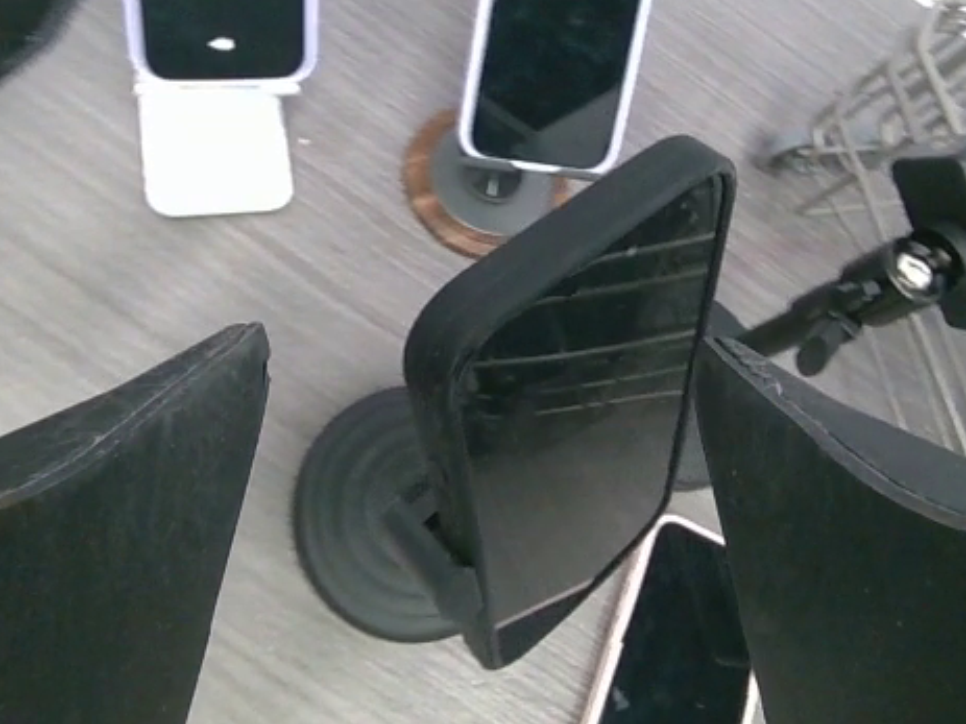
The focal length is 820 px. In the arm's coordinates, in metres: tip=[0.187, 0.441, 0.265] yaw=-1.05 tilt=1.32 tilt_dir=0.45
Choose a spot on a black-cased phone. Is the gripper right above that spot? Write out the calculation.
Black-cased phone: pixel (572, 374)
Spot straight below the gripper: (476, 358)
Offset right in the image: about 0.018 m
Offset up in the image: about -0.002 m
Image right, in the arm's axes = (cos(yaw), sin(yaw)) = (cos(-1.05), sin(-1.05)) = (0.498, -0.867)
Image up, in the arm's axes = (-sin(yaw), cos(yaw)) = (0.867, 0.498)
Move = offset right * image right + offset up * image up = 0.018 * (0.498, -0.867) + (-0.002) * (0.867, 0.498) = (0.007, -0.017) m
New position = tip + move = (0.187, 0.441) + (0.007, -0.017) = (0.194, 0.424) m
Distance to move = sqrt(0.007^2 + (-0.017)^2) = 0.018 m
Lined up (within 0.02 m)? 0.018 < 0.02, so yes
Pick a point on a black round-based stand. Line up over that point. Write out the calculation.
Black round-based stand: pixel (353, 543)
Spot straight below the gripper: (476, 358)
Offset right in the image: about 0.007 m, ignoring height (the point only appears left of the landing spot because of the viewpoint)
Offset up in the image: about -0.010 m
Image right, in the arm's axes = (cos(yaw), sin(yaw)) = (cos(-1.05), sin(-1.05)) = (0.498, -0.867)
Image up, in the arm's axes = (-sin(yaw), cos(yaw)) = (0.867, 0.498)
Move = offset right * image right + offset up * image up = 0.007 * (0.498, -0.867) + (-0.010) * (0.867, 0.498) = (-0.005, -0.011) m
New position = tip + move = (0.187, 0.441) + (-0.005, -0.011) = (0.182, 0.430) m
Distance to move = sqrt((-0.005)^2 + (-0.011)^2) = 0.012 m
Lined up before moving (within 0.02 m)? 0.012 < 0.02, so yes
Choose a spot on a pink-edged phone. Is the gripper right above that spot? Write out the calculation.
Pink-edged phone: pixel (677, 647)
Spot straight below the gripper: (476, 358)
Offset right in the image: about 0.162 m
Offset up in the image: about -0.049 m
Image right, in the arm's axes = (cos(yaw), sin(yaw)) = (cos(-1.05), sin(-1.05)) = (0.498, -0.867)
Image up, in the arm's axes = (-sin(yaw), cos(yaw)) = (0.867, 0.498)
Move = offset right * image right + offset up * image up = 0.162 * (0.498, -0.867) + (-0.049) * (0.867, 0.498) = (0.038, -0.165) m
New position = tip + move = (0.187, 0.441) + (0.038, -0.165) = (0.225, 0.276) m
Distance to move = sqrt(0.038^2 + (-0.165)^2) = 0.169 m
Lined up (within 0.02 m)? 0.169 >= 0.02, so no
